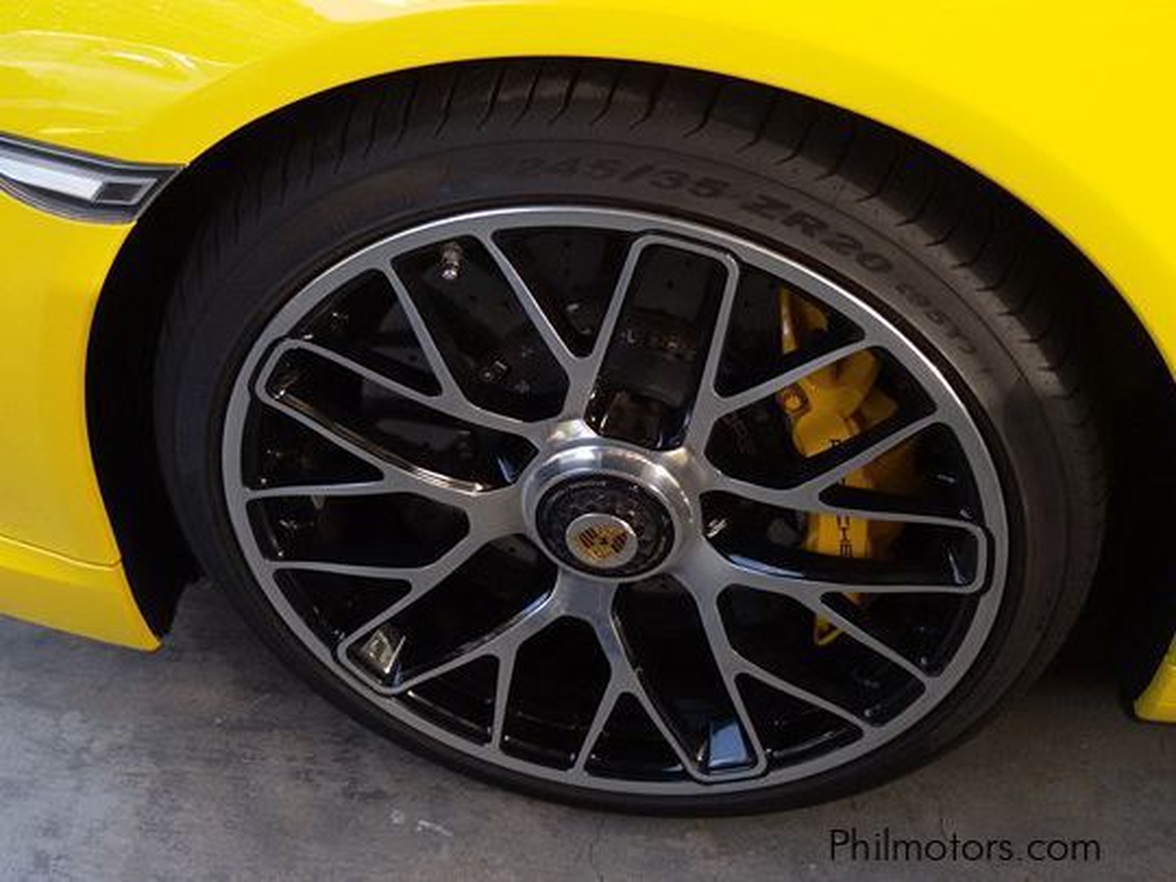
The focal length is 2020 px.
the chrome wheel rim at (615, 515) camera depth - 1.38 m.
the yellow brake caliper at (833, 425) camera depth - 1.40 m.
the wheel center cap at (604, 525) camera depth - 1.39 m.
